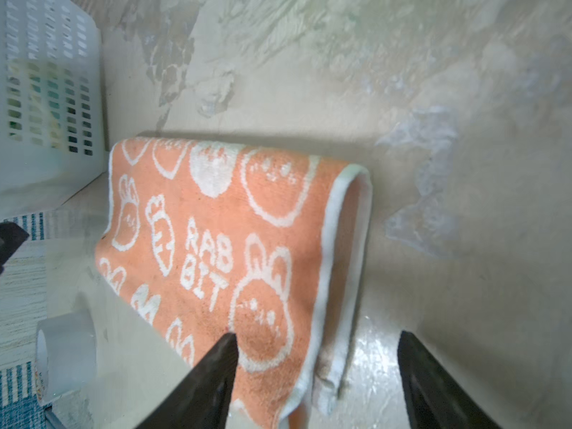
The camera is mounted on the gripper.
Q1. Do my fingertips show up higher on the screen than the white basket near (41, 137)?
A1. No.

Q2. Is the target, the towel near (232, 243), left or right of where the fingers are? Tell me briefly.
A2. Hmm, left.

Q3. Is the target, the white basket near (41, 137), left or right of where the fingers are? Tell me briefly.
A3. Hmm, left.

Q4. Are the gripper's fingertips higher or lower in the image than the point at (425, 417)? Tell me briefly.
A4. The gripper's fingertips are higher in the image.

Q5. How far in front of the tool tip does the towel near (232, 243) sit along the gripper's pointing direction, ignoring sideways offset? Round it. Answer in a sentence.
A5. It's 2 inches.

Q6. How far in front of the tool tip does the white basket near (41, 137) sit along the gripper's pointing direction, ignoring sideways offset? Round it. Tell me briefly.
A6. 7 inches ahead.

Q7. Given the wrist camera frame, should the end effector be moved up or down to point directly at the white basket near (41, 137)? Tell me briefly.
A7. Up, in the image.

